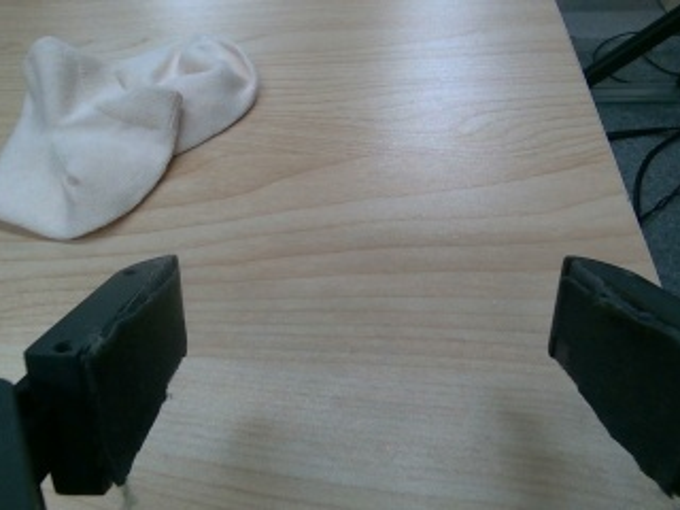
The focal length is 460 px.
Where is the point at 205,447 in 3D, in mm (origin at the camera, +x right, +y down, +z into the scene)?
(-33, 48, 113)

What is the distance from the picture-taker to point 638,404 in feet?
0.232

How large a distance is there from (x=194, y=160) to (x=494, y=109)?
12.1 cm

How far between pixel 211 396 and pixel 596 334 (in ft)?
0.300

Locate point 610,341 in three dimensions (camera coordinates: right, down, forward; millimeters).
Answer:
(44, 14, 76)

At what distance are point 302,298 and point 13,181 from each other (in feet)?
0.419

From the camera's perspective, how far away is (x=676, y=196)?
998mm

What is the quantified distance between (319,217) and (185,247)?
0.046m

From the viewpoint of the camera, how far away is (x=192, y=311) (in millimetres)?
138

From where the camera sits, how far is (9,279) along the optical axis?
151 millimetres

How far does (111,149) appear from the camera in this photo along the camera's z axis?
182 mm

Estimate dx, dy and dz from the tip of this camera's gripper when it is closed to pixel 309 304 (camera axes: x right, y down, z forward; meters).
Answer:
(-0.016, 0.008, 0.024)

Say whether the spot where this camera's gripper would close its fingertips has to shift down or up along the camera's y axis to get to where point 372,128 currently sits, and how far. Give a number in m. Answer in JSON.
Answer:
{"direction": "up", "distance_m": 0.057}

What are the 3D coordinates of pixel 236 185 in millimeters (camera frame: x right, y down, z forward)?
(-38, -26, 170)

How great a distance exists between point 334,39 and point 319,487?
0.672ft

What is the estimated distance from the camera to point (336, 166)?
172mm

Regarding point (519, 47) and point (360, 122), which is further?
point (519, 47)

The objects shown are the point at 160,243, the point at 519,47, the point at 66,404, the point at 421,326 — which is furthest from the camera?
the point at 519,47

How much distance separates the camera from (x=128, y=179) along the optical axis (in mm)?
177

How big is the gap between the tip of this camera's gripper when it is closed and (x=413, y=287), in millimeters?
29

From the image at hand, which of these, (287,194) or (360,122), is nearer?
(287,194)

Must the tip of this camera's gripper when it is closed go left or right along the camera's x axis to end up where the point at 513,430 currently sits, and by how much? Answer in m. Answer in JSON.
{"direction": "right", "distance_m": 0.035}

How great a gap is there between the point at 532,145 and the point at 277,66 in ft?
0.402

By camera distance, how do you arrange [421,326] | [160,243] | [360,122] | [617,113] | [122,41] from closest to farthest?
[421,326]
[160,243]
[360,122]
[122,41]
[617,113]

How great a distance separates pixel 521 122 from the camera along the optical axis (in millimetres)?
180

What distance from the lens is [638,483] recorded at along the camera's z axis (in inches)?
4.01

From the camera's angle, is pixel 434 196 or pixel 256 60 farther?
pixel 256 60
